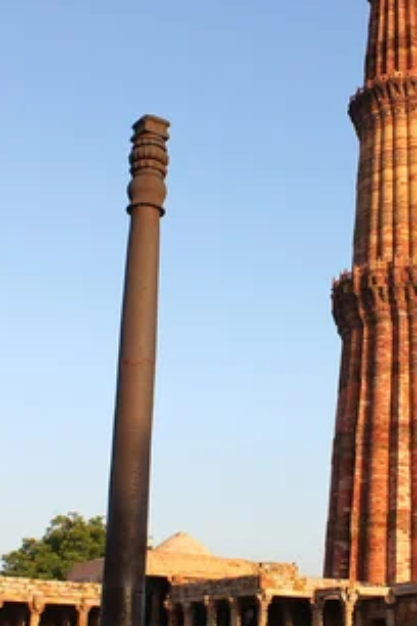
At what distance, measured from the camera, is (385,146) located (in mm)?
40220

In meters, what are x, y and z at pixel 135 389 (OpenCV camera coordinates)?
(-0.64, 0.68, 9.82)

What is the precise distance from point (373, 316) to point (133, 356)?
29389 millimetres

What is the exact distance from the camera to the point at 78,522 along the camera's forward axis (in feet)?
185

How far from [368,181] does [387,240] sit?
2.69m

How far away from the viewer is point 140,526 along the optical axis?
371 inches

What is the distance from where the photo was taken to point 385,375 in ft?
124

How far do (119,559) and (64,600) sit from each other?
25.1m

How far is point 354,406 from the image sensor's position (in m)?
38.4

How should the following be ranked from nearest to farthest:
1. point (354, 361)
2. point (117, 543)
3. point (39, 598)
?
point (117, 543) < point (39, 598) < point (354, 361)

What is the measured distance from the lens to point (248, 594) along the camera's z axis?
31.4 m

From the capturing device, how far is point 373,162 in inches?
1593

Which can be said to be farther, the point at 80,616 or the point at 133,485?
the point at 80,616

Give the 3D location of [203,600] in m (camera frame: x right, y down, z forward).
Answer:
(-0.15, 8.90, 34.04)

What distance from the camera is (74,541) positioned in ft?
181

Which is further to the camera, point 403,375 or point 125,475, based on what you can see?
point 403,375

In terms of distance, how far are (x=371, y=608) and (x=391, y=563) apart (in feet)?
7.15

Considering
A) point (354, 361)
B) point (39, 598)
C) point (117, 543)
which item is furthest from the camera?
point (354, 361)

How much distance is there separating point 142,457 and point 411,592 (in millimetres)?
23772

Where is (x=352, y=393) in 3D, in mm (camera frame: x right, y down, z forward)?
(5120, 2866, 38589)

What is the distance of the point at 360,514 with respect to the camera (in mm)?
36754

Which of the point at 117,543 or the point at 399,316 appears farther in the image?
the point at 399,316

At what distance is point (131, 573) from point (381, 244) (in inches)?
1224
